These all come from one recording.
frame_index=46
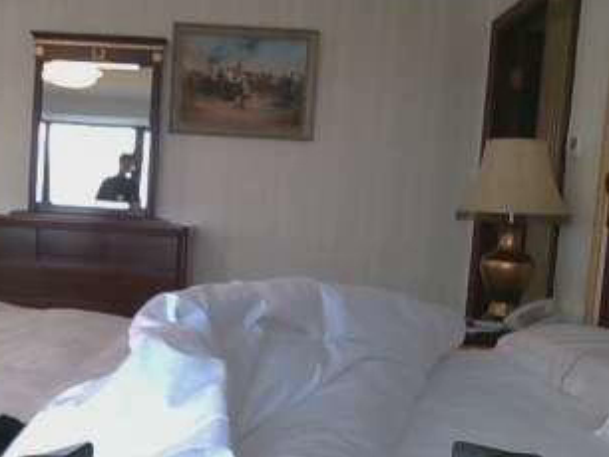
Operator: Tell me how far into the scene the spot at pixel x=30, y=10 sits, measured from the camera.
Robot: Maybe 424 cm.
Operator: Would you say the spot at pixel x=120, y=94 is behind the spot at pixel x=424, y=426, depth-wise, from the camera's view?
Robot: yes
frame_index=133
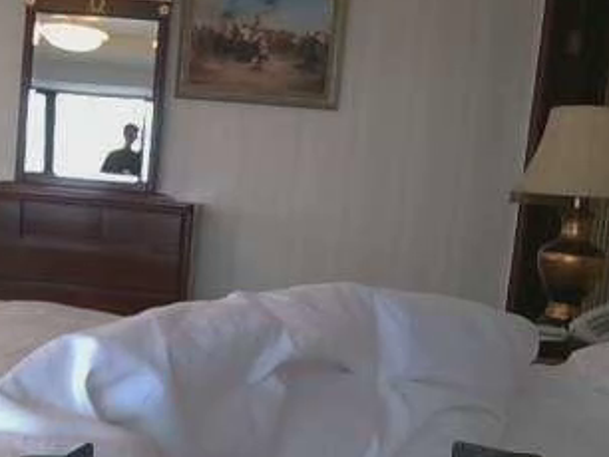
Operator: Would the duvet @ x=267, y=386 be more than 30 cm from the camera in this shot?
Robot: yes
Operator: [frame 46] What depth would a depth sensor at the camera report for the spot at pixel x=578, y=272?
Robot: 304 cm, roughly.
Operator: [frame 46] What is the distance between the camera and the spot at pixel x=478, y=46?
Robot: 444 cm or so.
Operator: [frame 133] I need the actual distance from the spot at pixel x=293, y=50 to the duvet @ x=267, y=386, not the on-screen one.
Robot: Just about 341 cm.
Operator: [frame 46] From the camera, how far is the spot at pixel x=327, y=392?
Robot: I'd estimate 118 cm.
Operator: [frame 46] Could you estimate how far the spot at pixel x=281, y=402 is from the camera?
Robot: It's 110 cm away.
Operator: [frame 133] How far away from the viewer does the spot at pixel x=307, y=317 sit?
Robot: 65 cm or so.
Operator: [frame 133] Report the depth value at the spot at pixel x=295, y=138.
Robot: 386 cm or so.
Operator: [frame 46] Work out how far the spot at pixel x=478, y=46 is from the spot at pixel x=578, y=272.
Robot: My estimate is 182 cm.
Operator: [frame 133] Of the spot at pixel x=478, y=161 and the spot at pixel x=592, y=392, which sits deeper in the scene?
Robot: The spot at pixel x=478, y=161 is more distant.
